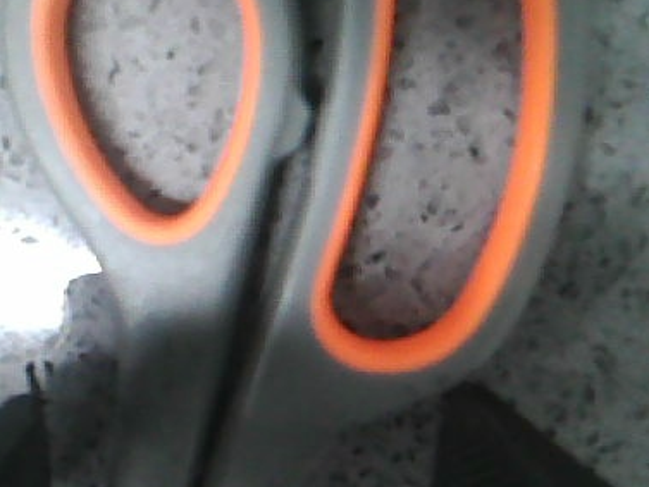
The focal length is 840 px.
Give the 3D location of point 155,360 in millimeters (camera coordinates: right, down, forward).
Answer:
(-23, 16, 115)

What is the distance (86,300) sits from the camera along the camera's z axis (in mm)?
124

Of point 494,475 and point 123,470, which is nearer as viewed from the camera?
point 494,475

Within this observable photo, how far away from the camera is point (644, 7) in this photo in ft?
0.408

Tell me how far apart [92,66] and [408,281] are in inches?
2.20

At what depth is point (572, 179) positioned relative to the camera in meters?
0.127

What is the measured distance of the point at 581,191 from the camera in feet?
0.417

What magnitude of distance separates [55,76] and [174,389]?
46 millimetres

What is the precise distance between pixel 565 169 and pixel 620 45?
2.3 centimetres

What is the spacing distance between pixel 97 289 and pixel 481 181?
0.059 metres

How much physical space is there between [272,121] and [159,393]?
0.041 metres

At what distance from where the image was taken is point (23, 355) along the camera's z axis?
4.92 inches

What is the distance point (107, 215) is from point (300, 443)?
4.1 centimetres

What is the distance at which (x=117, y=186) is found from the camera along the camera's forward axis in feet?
0.374

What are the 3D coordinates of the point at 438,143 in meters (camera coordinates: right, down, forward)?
(0.016, -0.015, 0.124)

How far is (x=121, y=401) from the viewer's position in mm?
118

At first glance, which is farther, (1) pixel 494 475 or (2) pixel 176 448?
(2) pixel 176 448

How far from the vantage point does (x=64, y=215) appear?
12.2 centimetres

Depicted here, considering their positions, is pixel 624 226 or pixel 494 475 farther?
pixel 624 226

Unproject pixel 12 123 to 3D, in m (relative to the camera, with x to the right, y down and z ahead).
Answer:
(-0.046, -0.018, 0.120)

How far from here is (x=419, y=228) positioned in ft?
0.412
